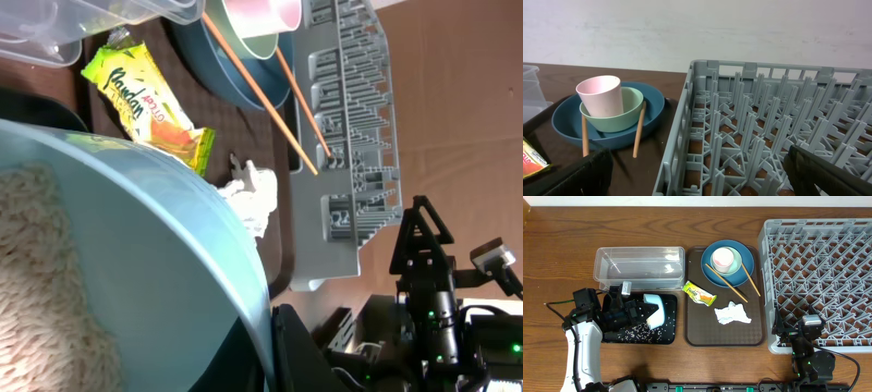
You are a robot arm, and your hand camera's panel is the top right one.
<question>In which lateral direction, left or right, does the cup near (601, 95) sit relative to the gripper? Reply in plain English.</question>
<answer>Relative to the gripper, the cup near (601, 95) is on the left.</answer>
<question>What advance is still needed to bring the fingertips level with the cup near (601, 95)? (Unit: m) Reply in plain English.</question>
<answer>The axial distance from the jaws to the cup near (601, 95) is 0.201 meters.</answer>
